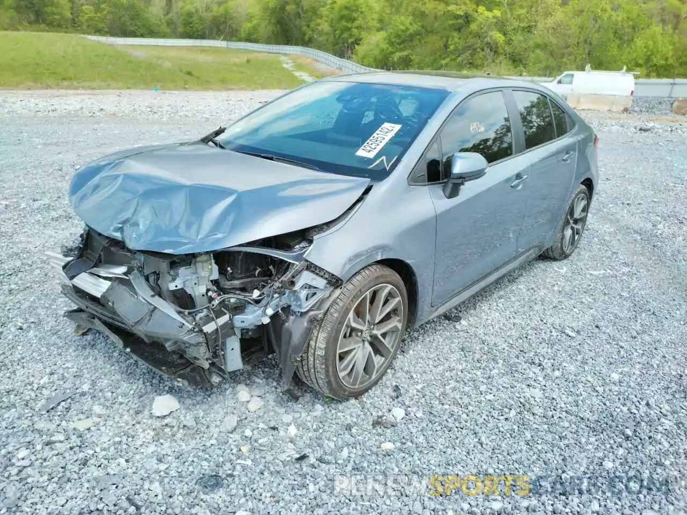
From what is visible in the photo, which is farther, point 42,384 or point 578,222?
point 578,222

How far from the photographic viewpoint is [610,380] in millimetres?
3549

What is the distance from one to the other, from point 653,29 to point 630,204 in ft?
188

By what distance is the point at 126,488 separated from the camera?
2537 millimetres

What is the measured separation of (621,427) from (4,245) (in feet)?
17.8

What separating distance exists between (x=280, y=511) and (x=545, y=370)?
2027mm

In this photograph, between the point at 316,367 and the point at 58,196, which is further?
the point at 58,196

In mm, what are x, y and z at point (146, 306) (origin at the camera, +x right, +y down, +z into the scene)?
(-1027, 253, 2846)

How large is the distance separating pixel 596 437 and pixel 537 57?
59840 mm

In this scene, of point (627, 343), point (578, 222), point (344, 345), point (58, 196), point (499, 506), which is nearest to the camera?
point (499, 506)

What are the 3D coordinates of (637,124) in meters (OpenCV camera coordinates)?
(8.78, -3.97, 16.33)

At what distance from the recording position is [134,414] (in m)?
3.03

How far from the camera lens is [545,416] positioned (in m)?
3.18

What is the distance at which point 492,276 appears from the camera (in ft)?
14.0

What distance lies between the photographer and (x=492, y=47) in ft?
182

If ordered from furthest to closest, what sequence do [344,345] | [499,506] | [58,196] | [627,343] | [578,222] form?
1. [58,196]
2. [578,222]
3. [627,343]
4. [344,345]
5. [499,506]

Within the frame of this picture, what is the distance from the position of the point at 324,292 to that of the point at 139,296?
0.98m

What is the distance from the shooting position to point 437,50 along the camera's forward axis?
58969mm

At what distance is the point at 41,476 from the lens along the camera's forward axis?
257 centimetres

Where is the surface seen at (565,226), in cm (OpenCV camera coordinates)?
(215, -30, 531)

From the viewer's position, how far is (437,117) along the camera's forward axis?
3578 mm

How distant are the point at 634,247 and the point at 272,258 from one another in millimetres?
4620

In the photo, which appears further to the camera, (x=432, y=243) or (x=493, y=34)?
(x=493, y=34)
